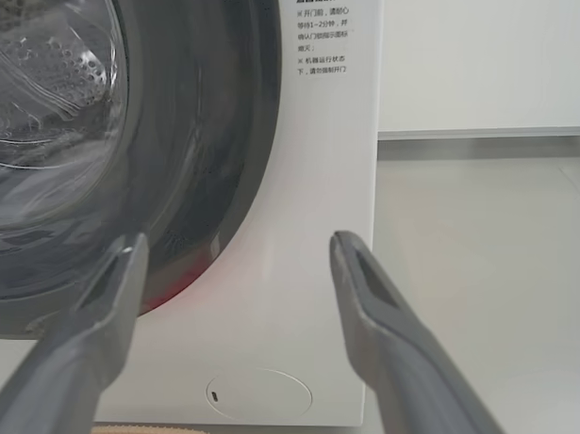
I'd like to know which is nearer the camera: the point at (545, 190) or the point at (48, 103).
point at (48, 103)
how far away is the point at (532, 237) from the camera in this shot
(Unit: cm) Number only.
80.1
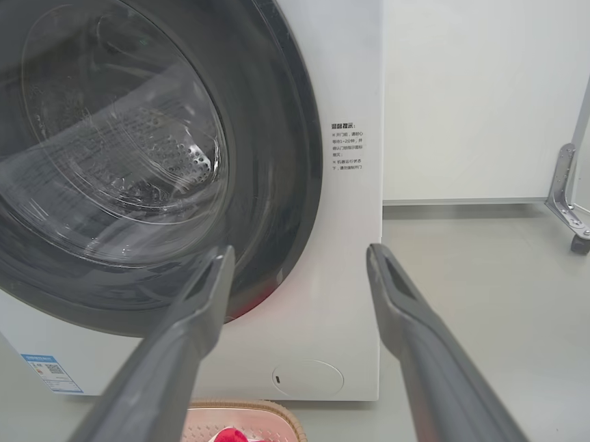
I'd like to know which is nearer the camera: the point at (483, 238) or the point at (85, 301).
point at (85, 301)
how far away is the point at (562, 371) from the camera in this shot
(Unit: cm) Number only.
53.0
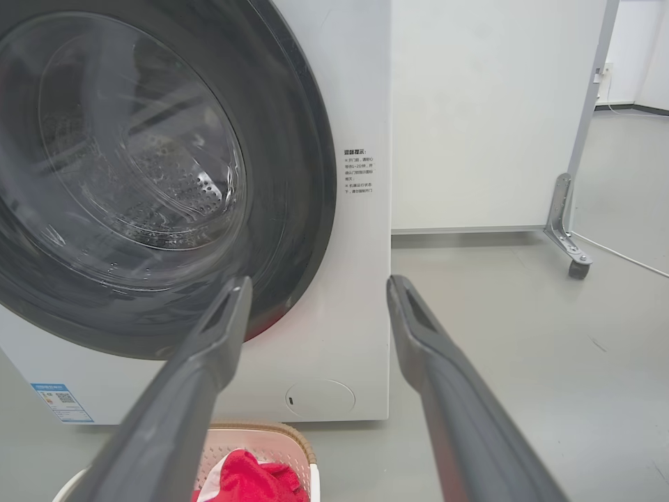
I'd like to know which is nearer the camera: the point at (116, 247) or the point at (494, 169).
point at (116, 247)
how far away is the point at (308, 308) from the camera in this shot
(Unit: cm) Number only.
43.6
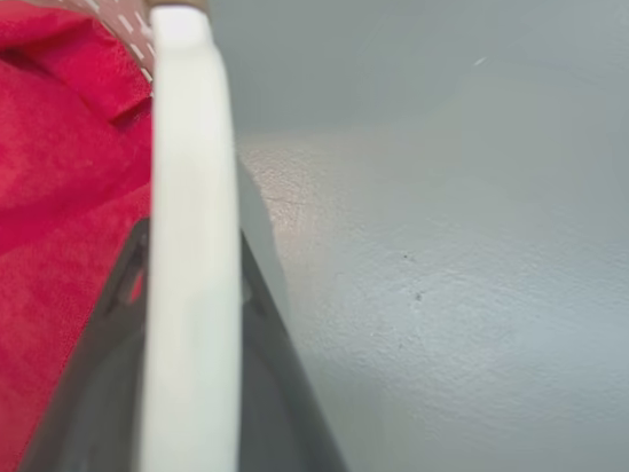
how far away is the point at (424, 450) from the camera in this shot
(Unit: cm) Number only.
21.6
